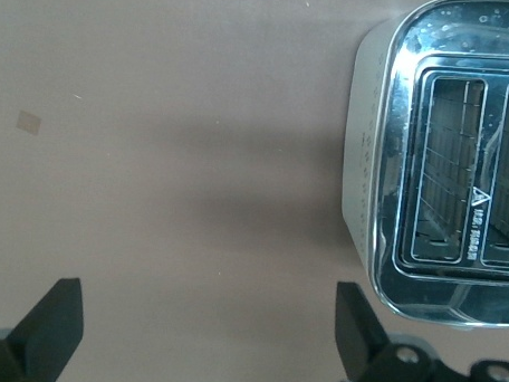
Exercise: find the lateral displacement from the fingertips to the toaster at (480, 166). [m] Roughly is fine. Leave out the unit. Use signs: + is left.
-0.19

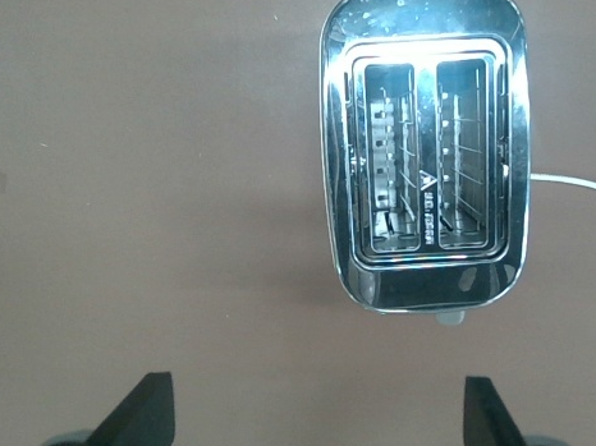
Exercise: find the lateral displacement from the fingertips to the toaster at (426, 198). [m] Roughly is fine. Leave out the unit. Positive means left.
-0.07

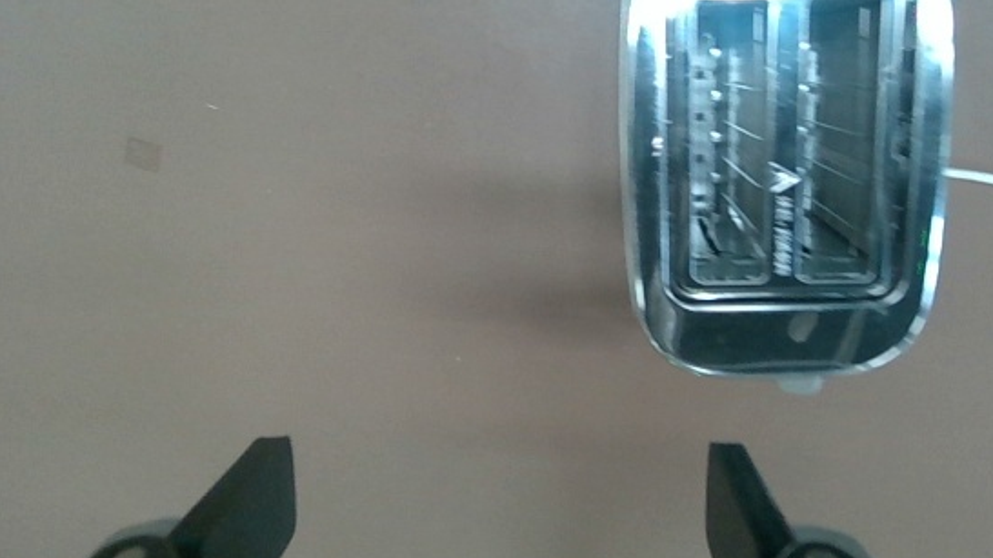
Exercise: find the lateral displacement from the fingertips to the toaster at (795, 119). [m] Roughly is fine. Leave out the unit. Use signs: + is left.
-0.13

